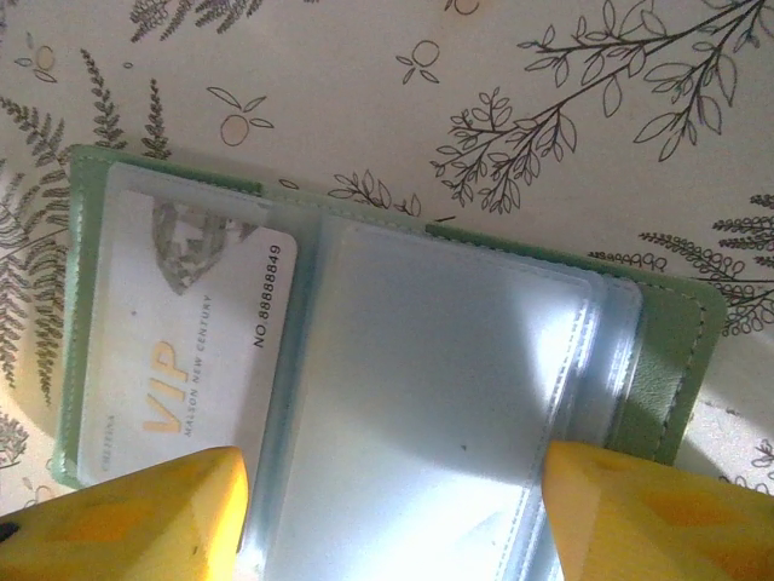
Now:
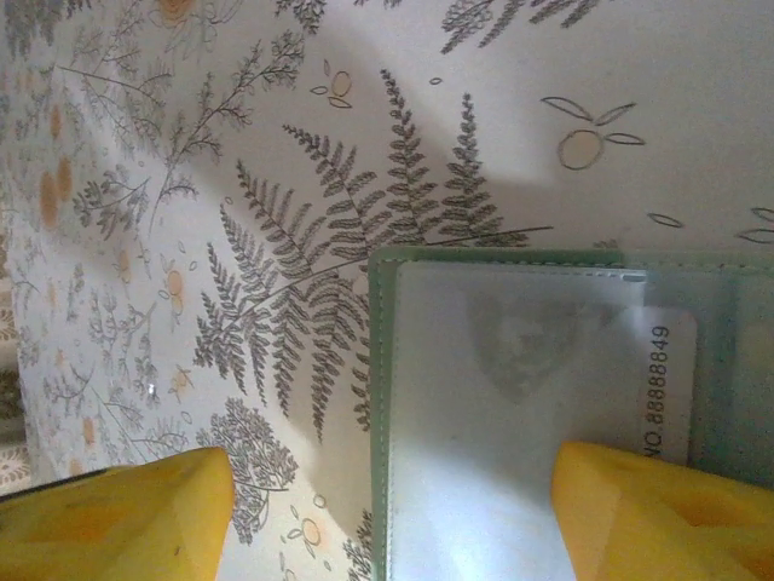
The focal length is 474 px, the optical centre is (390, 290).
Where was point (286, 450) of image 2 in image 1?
[14, 423]
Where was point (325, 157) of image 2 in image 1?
[35, 128]
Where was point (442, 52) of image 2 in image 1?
[131, 40]
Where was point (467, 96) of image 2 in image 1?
[153, 81]
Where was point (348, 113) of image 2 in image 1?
[54, 87]
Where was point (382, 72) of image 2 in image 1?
[82, 51]
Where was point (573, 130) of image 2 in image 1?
[229, 114]
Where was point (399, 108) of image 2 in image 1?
[99, 86]
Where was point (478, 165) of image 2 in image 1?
[165, 140]
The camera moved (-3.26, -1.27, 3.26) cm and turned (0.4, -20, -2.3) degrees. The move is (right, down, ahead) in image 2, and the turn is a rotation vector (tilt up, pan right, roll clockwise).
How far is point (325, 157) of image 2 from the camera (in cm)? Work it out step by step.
In image 1: (35, 128)
Lens distortion: small
Without the rotation = (35, 128) rotated by (-0.4, 20, 2.3) degrees = (252, 149)
Disparity in x = 252 − 325 = -73 px
Pixels from centre = 252 − 390 = -138 px
Depth = (focal length × move right − pixels from centre × move ahead) / disparity = (474 × (-3.26) − (-138) × 3.26) / (-73) = (-1545.24 − (-449.88)) / (-73) = -1095.36 / (-73) = 15.0 cm
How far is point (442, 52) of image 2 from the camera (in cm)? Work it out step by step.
In image 1: (131, 40)
Lens distortion: small
Without the rotation = (131, 40) rotated by (-0.4, 20, 2.3) degrees = (327, 65)
Disparity in x = 327 − 442 = -115 px
Pixels from centre = 327 − 390 = -63 px
Depth = (focal length × move right − pixels from centre × move ahead) / disparity = (474 × (-3.26) − (-63) × 3.26) / (-115) = (-1545.24 − (-205.38)) / (-115) = -1339.86 / (-115) = 11.7 cm
